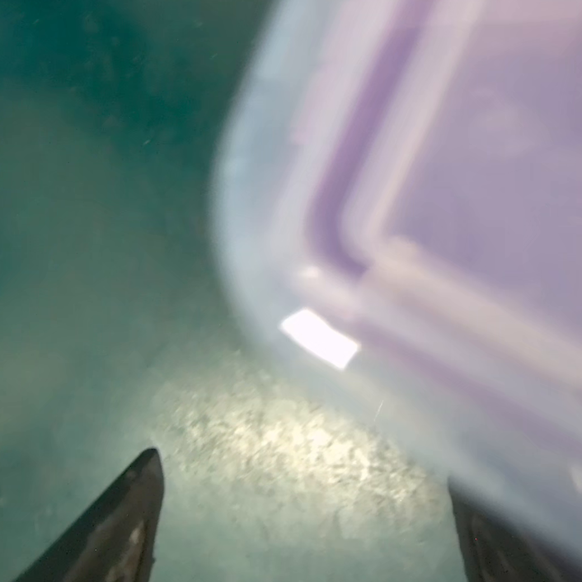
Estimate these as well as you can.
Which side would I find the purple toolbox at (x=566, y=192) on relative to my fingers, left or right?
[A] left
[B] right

B

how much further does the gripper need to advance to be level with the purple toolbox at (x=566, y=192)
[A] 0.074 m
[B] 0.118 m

A

